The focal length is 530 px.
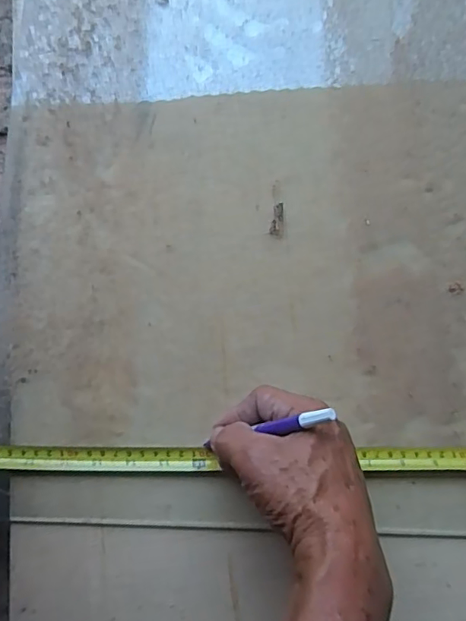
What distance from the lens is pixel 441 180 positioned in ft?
1.467

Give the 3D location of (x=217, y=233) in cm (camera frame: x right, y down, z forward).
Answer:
(-1.4, -6.5, 43.6)

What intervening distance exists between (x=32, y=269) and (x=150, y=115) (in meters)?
0.161

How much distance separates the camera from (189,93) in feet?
1.464

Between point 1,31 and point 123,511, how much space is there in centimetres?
46.4

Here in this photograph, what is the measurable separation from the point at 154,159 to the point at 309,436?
0.256 metres

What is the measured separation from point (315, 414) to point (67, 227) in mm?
247

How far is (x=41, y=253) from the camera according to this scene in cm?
42.3

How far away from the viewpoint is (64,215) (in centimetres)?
42.6

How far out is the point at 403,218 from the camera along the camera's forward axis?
1.454 ft

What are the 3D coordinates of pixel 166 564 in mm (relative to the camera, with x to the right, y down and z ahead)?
(-50, 186, 407)

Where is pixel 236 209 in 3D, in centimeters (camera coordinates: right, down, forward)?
(0.3, -8.6, 43.9)

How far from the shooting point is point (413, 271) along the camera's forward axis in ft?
1.438

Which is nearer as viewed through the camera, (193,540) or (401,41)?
(193,540)

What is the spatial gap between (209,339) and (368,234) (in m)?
0.158

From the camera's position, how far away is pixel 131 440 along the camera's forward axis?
1.347ft

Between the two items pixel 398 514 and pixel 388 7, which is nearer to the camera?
pixel 398 514

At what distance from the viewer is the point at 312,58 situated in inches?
17.80

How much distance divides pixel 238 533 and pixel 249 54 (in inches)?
15.46

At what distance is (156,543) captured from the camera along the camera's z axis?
16.05 inches
